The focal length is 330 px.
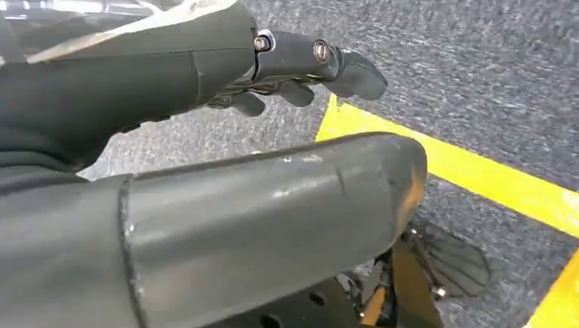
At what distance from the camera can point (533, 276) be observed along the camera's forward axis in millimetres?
485

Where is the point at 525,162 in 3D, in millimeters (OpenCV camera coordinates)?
(386, -2, 513)

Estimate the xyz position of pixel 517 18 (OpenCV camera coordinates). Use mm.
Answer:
(386, -247, 540)

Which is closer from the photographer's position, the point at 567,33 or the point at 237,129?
the point at 567,33

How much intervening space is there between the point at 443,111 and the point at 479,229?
224mm

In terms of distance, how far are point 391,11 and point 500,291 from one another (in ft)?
1.85

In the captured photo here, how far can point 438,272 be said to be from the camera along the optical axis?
551 mm

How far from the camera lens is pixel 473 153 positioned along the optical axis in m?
0.56

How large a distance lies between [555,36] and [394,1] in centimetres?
29.4

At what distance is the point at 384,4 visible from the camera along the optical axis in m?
0.68

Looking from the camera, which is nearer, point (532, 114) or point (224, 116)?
point (532, 114)

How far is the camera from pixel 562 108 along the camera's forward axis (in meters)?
0.49

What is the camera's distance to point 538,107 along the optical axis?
0.51m

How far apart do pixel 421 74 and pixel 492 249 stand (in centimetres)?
34.9

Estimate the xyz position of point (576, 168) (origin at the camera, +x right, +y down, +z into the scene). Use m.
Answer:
(0.437, 0.007, 0.473)

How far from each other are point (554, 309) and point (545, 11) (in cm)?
47.3

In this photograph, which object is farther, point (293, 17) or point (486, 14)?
point (293, 17)

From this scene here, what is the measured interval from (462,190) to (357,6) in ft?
1.46

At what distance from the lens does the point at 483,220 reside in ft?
1.76

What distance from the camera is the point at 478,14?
0.58 meters

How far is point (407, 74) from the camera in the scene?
0.66m
